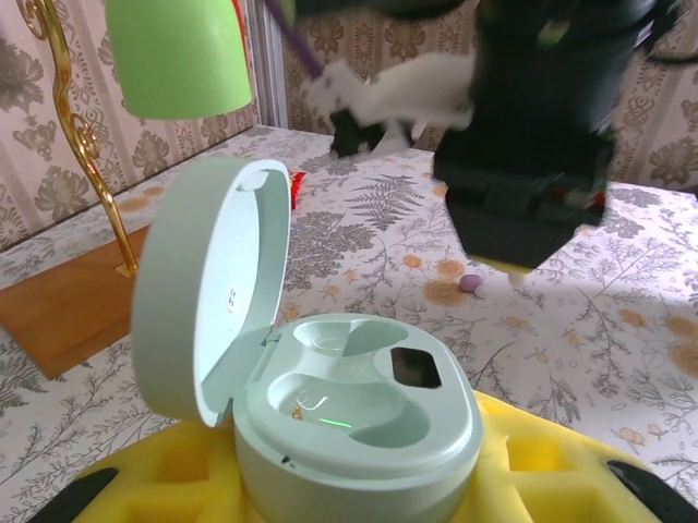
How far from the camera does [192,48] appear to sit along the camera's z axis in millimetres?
241

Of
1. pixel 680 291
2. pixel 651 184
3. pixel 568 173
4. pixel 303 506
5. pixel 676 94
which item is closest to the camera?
pixel 303 506

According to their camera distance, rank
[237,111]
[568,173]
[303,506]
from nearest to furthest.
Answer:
[303,506] < [568,173] < [237,111]

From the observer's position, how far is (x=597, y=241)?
1.545 ft

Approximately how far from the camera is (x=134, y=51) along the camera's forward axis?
243 millimetres

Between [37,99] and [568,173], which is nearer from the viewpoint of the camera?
[568,173]

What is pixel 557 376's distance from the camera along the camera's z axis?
0.317 metres

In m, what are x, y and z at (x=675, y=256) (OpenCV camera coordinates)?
(0.343, -0.006, 0.447)

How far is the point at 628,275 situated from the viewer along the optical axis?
0.420 meters

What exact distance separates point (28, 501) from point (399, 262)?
33.6 cm

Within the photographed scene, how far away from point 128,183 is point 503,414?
2.091ft

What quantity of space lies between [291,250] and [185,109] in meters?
0.217

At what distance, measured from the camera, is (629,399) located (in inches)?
11.78

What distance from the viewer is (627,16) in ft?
0.434

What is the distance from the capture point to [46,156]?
48.6cm

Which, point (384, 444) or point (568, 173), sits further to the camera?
point (568, 173)

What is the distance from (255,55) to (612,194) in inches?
24.63

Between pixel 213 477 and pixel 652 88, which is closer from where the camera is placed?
pixel 213 477

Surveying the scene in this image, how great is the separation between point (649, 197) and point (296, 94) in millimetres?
609

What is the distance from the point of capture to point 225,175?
2.37 inches

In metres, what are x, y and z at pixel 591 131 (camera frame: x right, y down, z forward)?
(0.092, -0.050, 0.161)

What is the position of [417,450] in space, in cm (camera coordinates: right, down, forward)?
(0.8, 2.4, 5.5)

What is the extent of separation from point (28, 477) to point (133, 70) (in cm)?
25.2
